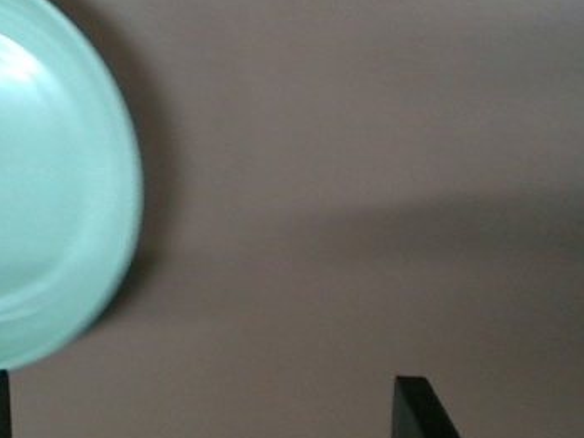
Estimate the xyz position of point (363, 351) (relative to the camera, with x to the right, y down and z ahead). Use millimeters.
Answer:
(35, 65, 333)

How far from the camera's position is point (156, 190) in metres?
0.310

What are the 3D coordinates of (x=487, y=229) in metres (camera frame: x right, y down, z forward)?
(0.091, 0.004, 0.312)

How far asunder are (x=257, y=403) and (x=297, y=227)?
9.7cm

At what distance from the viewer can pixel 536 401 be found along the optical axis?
0.339 m

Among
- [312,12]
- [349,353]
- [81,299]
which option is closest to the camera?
[312,12]

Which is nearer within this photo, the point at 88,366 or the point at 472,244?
the point at 472,244

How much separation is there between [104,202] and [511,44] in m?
0.197

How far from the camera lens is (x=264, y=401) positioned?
34.3 centimetres

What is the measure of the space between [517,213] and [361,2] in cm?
12.1

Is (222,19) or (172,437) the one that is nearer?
(222,19)

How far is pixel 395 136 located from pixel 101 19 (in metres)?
0.145

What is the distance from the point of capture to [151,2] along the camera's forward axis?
0.933ft

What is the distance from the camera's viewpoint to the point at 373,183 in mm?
307

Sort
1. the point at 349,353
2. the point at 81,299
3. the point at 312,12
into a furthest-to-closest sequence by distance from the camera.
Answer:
the point at 349,353, the point at 81,299, the point at 312,12

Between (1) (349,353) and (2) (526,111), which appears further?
(1) (349,353)

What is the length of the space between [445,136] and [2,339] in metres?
0.235

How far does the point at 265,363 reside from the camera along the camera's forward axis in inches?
13.24

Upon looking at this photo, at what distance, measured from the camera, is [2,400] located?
0.146m

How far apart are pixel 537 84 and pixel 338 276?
126 millimetres

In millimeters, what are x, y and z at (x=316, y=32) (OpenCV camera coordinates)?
(11, -83, 287)

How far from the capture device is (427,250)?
31.6cm

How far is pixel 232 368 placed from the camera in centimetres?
33.8
